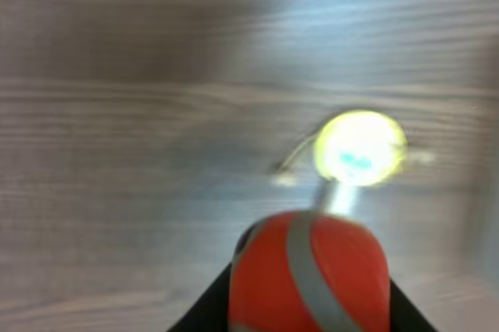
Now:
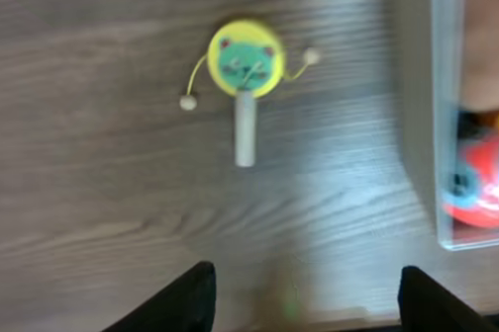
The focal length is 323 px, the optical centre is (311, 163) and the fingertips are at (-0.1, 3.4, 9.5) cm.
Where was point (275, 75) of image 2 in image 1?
[386, 168]
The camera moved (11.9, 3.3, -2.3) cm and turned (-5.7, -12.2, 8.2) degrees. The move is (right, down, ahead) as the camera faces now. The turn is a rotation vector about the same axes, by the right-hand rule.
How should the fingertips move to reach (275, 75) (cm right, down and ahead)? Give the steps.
In image 1: (386, 168)
Lens distortion: small
With the camera's turn undone = (386, 168) rotated by (5.7, 12.2, -8.2) degrees = (461, 118)
Parallax in x = 461 - 275 = 186 px
Pixels from centre = 461 - 311 = 150 px
Depth = (focal length × move right - pixels from centre × move ahead) / parallax = (323 × 11.9 - 150 × (-2.3)) / 186 = (3843.7 - (-345)) / 186 = 4188.7 / 186 = 22.5 cm
Right of the camera = (x - centre x) × depth / focal length = (275 - 311) × 22.5 / 323 = -2.5 cm
Down from the camera = (y - centre y) × depth / focal length = (75 - 163) × 22.5 / 323 = -6.1 cm
From the fingertips = (right, down, depth) - fingertips = (-2.5, -6.1, 22.5) - (-0.1, 3.4, 9.5) = (-2.4, -9.5, 13.0) cm
Between the fingers? no
